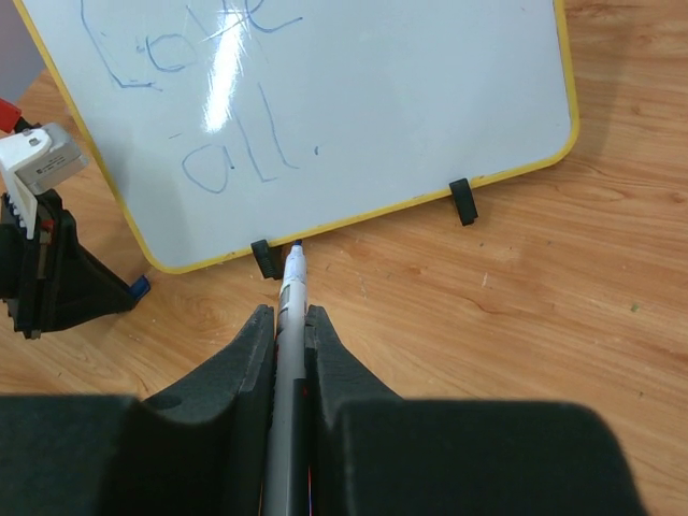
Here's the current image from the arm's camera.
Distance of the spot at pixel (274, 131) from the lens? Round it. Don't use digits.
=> thirty-two centimetres
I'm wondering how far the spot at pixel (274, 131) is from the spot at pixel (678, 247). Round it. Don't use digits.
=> twenty-eight centimetres
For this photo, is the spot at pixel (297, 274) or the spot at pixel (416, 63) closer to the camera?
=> the spot at pixel (297, 274)
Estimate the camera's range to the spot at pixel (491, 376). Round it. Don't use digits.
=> thirty-one centimetres
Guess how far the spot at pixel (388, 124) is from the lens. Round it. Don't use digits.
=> thirty-two centimetres
